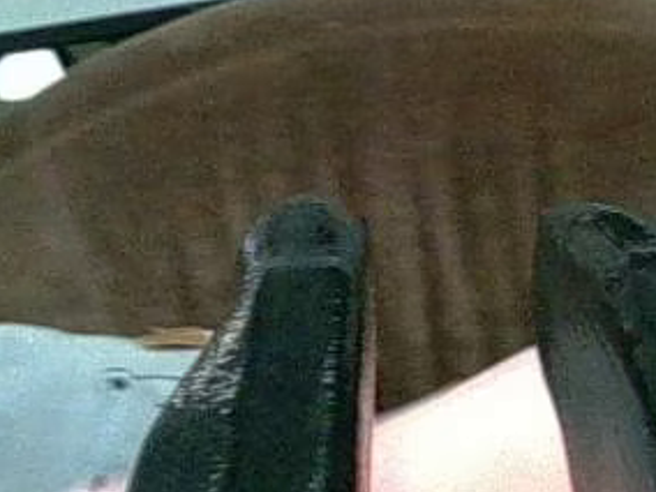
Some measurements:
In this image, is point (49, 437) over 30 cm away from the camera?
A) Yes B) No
A)
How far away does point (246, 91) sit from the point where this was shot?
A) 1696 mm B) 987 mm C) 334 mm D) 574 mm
D)
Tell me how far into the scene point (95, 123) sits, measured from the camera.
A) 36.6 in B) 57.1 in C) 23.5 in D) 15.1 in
C)
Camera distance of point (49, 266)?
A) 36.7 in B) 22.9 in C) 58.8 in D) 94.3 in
B)
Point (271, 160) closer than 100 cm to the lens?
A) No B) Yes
B)
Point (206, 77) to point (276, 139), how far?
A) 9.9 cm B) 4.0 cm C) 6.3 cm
C)
